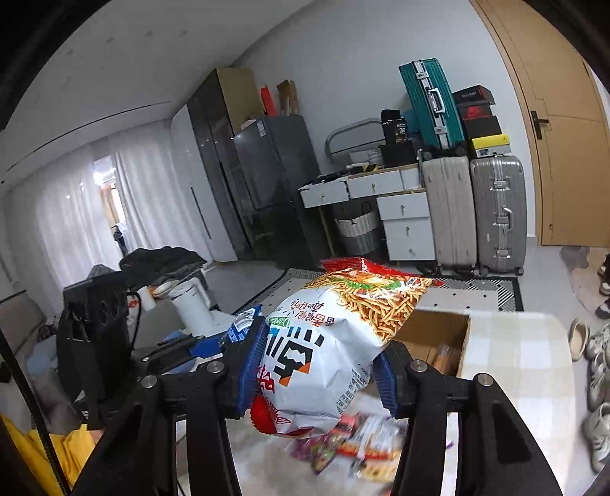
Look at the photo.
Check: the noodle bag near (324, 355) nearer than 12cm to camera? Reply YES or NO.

YES

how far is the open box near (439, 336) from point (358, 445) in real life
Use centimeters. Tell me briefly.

A string stretched from point (358, 445) to the open box near (439, 336) would measure 26.9cm.

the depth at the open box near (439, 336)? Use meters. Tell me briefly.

Measured from the camera, the open box near (439, 336) is 0.415m away.

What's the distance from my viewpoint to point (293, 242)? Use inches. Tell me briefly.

The camera is separated from point (293, 242) by 89.7in.

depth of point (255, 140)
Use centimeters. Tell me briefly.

Seen from the camera, point (255, 140) lies at a depth of 193.8cm.

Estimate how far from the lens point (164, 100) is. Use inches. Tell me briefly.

Seen from the camera, point (164, 100) lies at a depth of 80.4in.

